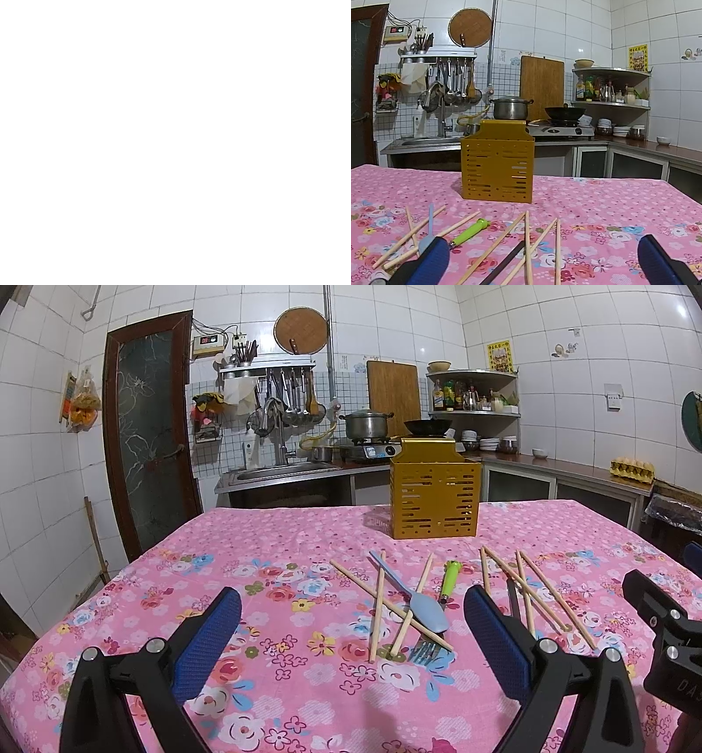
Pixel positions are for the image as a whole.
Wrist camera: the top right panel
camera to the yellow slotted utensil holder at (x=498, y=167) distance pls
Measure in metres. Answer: 0.459 m
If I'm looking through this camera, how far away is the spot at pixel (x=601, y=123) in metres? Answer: 2.108 m
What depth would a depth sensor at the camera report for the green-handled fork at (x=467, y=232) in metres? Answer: 0.317 m
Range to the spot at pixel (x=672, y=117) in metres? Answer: 1.652 m
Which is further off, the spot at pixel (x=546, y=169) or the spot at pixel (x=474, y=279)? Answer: The spot at pixel (x=546, y=169)
